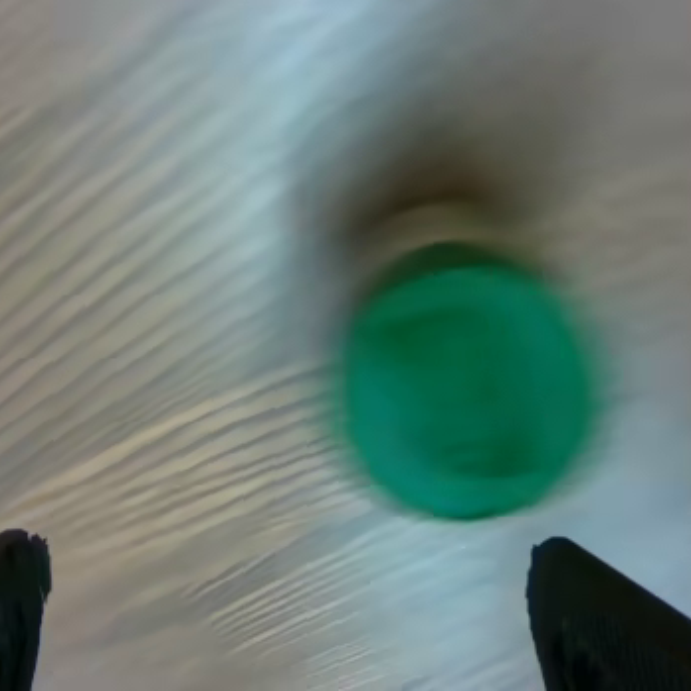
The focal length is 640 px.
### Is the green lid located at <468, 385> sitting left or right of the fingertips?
Relative to the end effector, the green lid located at <468, 385> falls on the right.

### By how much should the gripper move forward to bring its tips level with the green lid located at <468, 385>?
The along-axis distance from the fingertips to the green lid located at <468, 385> works out to 68 mm.

